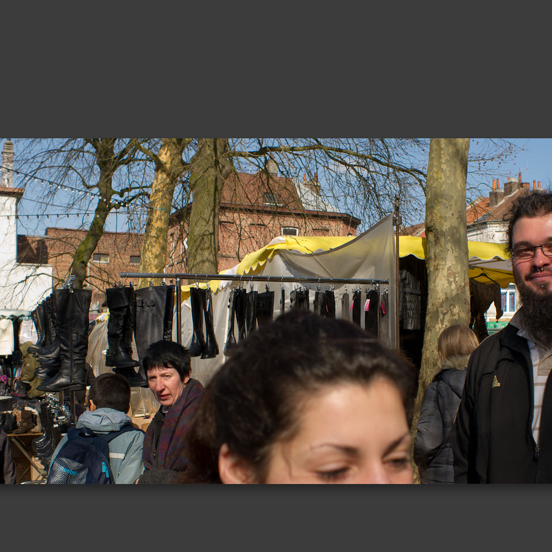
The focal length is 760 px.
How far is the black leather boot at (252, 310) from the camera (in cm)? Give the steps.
Endpoints: (249, 291), (248, 336)
Physical size ≈ 28.9 cm
Apparent size = sqrt((249 - 248)^2 + (336 - 291)^2) = 45 px
Distance from the camera = focal length * physical size / apparent size = 760 * 28.9 / 45 = 488.1 cm
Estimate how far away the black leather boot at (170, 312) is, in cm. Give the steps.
Endpoints: (174, 284), (171, 340)
Physical size ≈ 34.6 cm
Apparent size = sqrt((174 - 171)^2 + (340 - 284)^2) = 56 px
Distance from the camera = focal length * physical size / apparent size = 760 * 34.6 / 56 = 469.6 cm
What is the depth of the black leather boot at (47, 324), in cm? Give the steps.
Endpoints: (44, 299), (48, 356)
Physical size ≈ 35.6 cm
Apparent size = sqrt((48 - 44)^2 + (356 - 299)^2) = 57 px
Distance from the camera = focal length * physical size / apparent size = 760 * 35.6 / 57 = 474.7 cm
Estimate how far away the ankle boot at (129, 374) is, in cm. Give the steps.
Endpoints: (113, 368), (147, 386)
Physical size ≈ 23.3 cm
Apparent size = sqrt((147 - 113)^2 + (386 - 368)^2) = 38 px
Distance from the camera = focal length * physical size / apparent size = 760 * 23.3 / 38 = 466.0 cm
